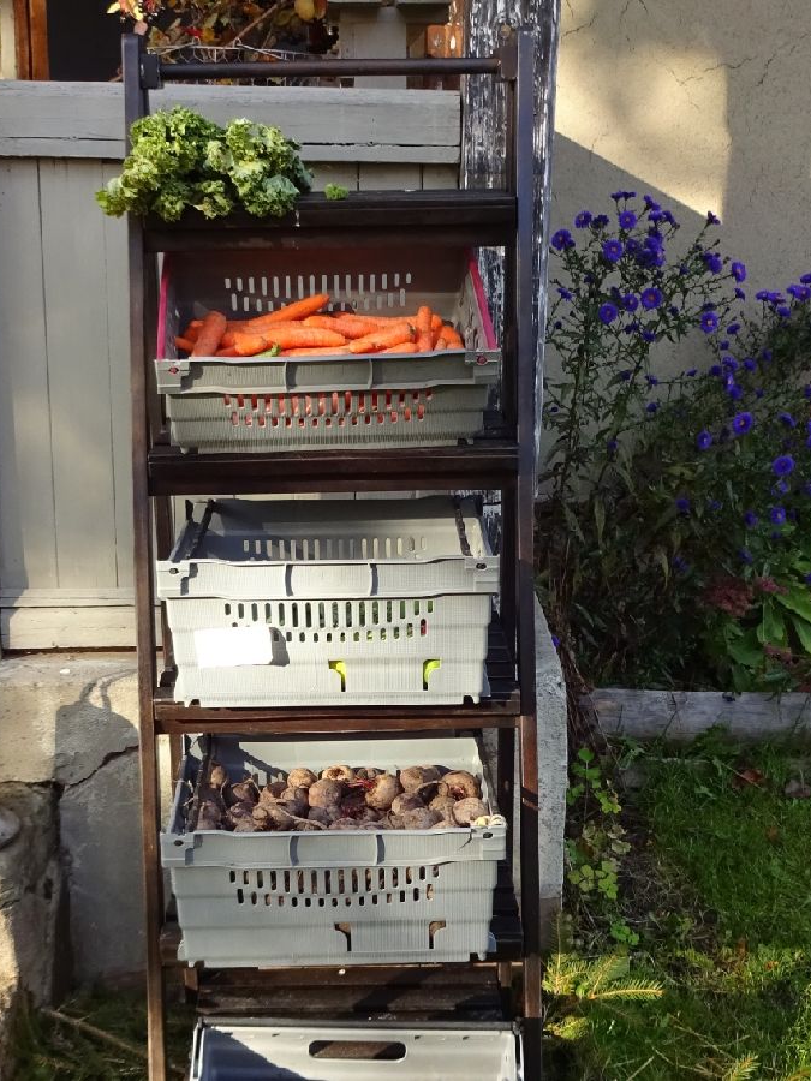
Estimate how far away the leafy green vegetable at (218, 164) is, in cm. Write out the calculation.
Endpoints: (121, 165), (311, 183)
Physical span ~ 32.9 cm
Span in the image = sqrt((311 - 121)**2 + (183 - 165)**2) = 191 px
Focal length ~ 1300 px
Depth = focal length * physical span / span in the image = 1300 * 32.9 / 191 = 223.9 cm
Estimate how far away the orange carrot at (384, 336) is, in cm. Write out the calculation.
Endpoints: (348, 351), (413, 329)
Physical span ~ 12.7 cm
Span in the image = sqrt((413 - 348)**2 + (351 - 329)**2) = 69 px
Depth = focal length * physical span / span in the image = 1300 * 12.7 / 69 = 239.3 cm
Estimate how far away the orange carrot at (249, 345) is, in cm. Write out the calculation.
Endpoints: (221, 350), (277, 349)
Physical span ~ 10.3 cm
Span in the image = sqrt((277 - 221)**2 + (350 - 349)**2) = 56 px
Depth = focal length * physical span / span in the image = 1300 * 10.3 / 56 = 239.1 cm
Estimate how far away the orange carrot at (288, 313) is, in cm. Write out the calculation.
Endpoints: (248, 327), (329, 296)
Physical span ~ 16.7 cm
Span in the image = sqrt((329 - 248)**2 + (327 - 296)**2) = 87 px
Depth = focal length * physical span / span in the image = 1300 * 16.7 / 87 = 249.5 cm
